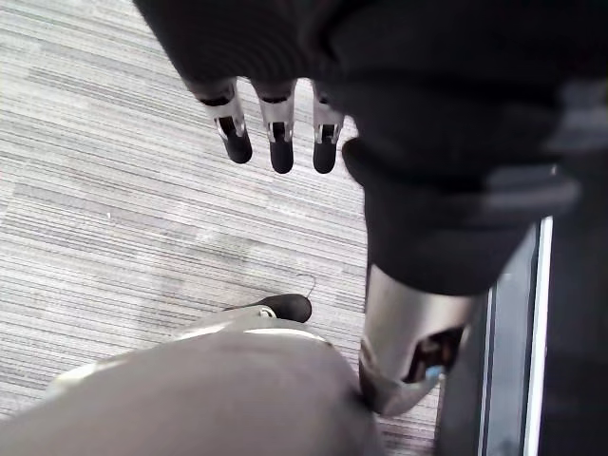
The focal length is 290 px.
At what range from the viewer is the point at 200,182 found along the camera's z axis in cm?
59.9

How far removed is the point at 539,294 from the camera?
1.748ft

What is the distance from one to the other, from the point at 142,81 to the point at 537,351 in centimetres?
93.8

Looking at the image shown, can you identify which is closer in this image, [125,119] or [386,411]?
[386,411]

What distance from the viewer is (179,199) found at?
587mm

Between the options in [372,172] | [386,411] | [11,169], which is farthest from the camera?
[11,169]

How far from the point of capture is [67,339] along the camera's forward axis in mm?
515

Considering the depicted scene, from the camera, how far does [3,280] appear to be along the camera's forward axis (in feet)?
1.68

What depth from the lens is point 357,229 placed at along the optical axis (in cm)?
63.8

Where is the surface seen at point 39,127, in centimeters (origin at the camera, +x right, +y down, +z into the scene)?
(-53.7, -21.5, 56.3)

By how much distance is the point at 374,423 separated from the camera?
11.4 cm

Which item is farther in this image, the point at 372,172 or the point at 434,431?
the point at 434,431

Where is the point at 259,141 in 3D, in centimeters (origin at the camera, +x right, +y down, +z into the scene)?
(-11.6, -21.2, 63.7)

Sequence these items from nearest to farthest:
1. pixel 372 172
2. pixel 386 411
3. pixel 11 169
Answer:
pixel 372 172
pixel 386 411
pixel 11 169

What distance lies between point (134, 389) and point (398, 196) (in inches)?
4.99

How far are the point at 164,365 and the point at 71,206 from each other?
1.937ft

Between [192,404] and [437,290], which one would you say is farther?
[192,404]

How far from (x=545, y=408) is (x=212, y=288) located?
64.3 cm

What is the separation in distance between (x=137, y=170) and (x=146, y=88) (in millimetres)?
182

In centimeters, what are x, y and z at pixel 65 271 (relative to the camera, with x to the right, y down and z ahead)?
(-45.6, 6.3, 53.1)

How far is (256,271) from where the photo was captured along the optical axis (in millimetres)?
589

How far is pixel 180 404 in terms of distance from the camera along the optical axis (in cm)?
10.8

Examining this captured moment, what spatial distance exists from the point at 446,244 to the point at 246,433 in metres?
0.09
